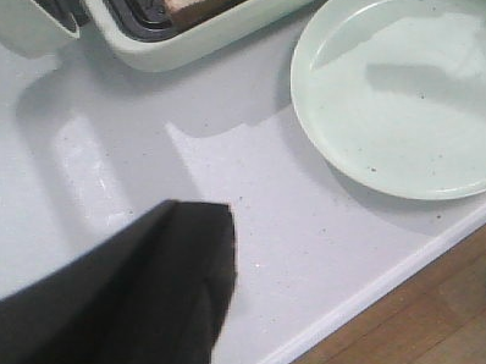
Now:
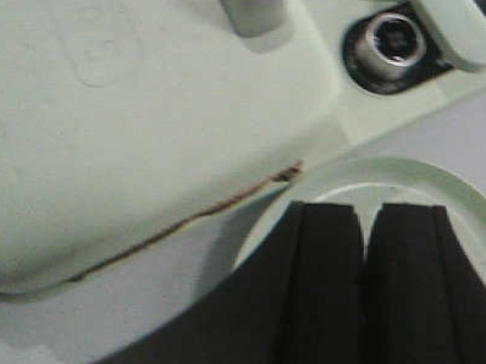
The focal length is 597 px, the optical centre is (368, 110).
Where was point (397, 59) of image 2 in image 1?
out of view
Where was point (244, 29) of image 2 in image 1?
out of view
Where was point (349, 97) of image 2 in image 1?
out of view
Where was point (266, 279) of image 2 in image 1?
on the gripper
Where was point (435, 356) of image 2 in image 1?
on the gripper
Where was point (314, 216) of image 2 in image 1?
on the gripper
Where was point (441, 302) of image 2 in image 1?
on the gripper
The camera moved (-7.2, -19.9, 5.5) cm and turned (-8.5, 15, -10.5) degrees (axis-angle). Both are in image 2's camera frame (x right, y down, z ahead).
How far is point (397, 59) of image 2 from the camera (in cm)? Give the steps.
Match in image 1: out of view, so can't triangulate
Estimated depth ≈ 32.3 cm
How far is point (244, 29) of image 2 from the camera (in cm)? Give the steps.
Match in image 1: out of view, so can't triangulate
Estimated depth ≈ 25.2 cm
